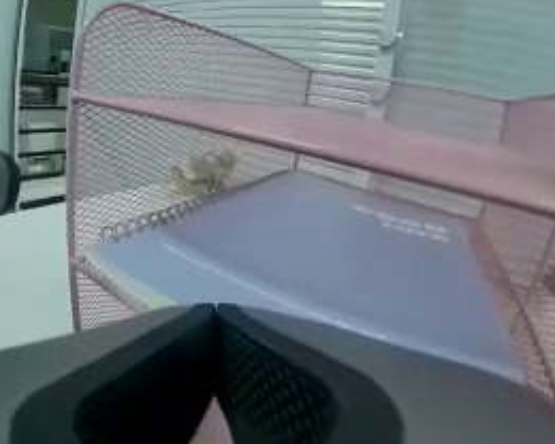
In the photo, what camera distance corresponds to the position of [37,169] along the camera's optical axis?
2274mm

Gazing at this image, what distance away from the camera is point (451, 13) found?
18.14 inches

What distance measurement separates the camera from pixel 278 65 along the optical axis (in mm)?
275

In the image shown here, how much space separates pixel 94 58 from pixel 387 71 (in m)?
0.545

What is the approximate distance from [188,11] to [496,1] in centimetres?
70.7

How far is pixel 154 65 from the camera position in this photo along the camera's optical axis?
0.142m

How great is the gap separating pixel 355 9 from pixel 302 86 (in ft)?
1.087

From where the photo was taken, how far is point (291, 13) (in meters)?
0.593

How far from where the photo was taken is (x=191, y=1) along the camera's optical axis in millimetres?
699

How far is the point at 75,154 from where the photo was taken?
0.122 metres

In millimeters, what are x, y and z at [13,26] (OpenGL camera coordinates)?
(-1504, 1071, -1240)

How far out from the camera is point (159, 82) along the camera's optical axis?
0.492ft

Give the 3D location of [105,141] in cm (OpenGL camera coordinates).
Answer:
(-7.9, 3.5, -13.2)

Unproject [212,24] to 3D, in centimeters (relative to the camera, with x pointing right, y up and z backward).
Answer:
(-15.1, 48.7, -68.8)

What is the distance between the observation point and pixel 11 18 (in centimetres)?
121.0
